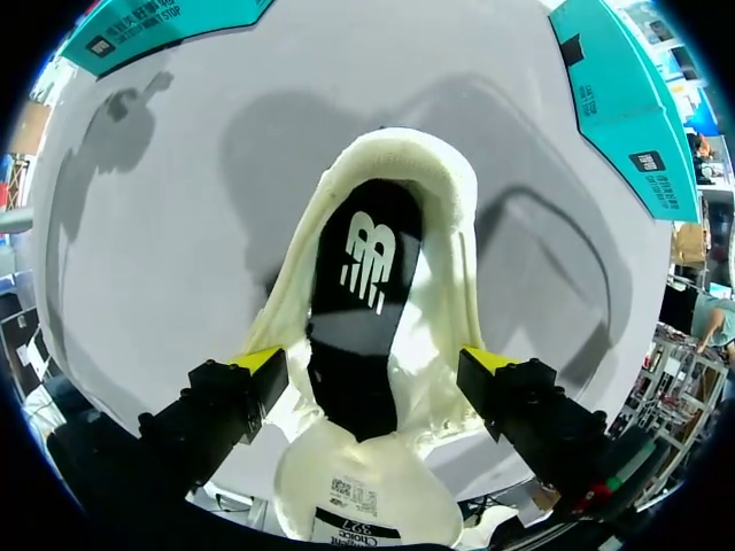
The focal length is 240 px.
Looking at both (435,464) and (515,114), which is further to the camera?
(435,464)

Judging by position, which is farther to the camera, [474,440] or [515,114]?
[474,440]

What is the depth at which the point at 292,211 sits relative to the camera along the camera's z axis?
17.2 cm

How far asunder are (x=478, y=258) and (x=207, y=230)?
22.7cm

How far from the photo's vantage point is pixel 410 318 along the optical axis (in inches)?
5.35

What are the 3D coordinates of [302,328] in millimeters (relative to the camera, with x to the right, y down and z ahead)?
(-37, 34, 121)

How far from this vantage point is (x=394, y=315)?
5.40 inches

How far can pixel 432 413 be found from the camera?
0.115 metres

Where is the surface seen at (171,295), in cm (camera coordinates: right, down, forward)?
(-18.5, 2.9, 16.7)

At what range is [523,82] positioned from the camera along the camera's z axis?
175mm

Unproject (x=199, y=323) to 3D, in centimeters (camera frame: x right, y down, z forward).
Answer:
(-15.5, 5.3, 17.3)

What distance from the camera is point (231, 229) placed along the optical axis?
0.168 m

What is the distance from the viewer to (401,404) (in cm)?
12.8

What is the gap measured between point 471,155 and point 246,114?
0.195 m

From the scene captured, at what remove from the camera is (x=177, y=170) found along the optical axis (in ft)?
0.505

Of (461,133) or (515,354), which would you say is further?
(515,354)

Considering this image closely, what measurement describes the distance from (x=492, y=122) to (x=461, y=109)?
3.3 centimetres

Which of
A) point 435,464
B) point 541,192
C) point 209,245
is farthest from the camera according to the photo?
point 435,464

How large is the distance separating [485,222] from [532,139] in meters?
0.113

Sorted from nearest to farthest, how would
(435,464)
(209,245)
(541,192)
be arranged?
(209,245)
(541,192)
(435,464)

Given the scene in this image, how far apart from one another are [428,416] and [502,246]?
153mm

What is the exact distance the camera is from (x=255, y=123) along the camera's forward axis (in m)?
0.159

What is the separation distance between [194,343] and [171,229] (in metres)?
0.107
